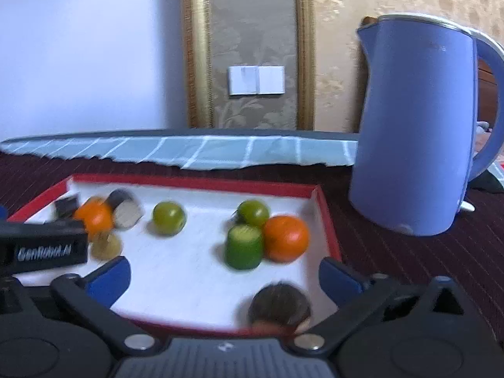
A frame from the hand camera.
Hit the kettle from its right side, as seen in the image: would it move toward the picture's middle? yes
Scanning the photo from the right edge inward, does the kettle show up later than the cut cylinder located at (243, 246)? no
